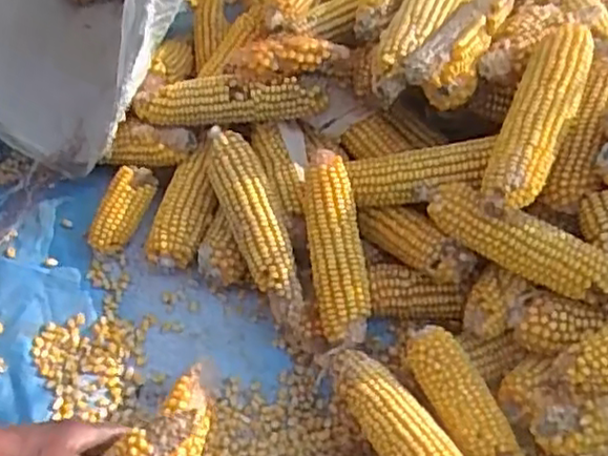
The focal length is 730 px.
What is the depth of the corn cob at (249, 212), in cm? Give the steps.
Opposite edges: (215, 125), (298, 325)
Actual size ≈ 18.4 cm
Size in the image = √((298 - 215)² + (325 - 125)²) = 217 px
Depth = focal length · actual size / size in the image = 730 · 18.4 / 217 = 61.9 cm
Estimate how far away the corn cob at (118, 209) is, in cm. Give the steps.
Opposite edges: (143, 167), (100, 252)
Actual size ≈ 8.8 cm
Size in the image = √((143 - 100)² + (252 - 167)²) = 95 px
Depth = focal length · actual size / size in the image = 730 · 8.8 / 95 = 67.6 cm
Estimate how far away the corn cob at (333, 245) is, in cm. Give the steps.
Opposite edges: (320, 148), (351, 343)
Actual size ≈ 16.2 cm
Size in the image = √((351 - 320)² + (343 - 148)²) = 197 px
Depth = focal length · actual size / size in the image = 730 · 16.2 / 197 = 60.0 cm
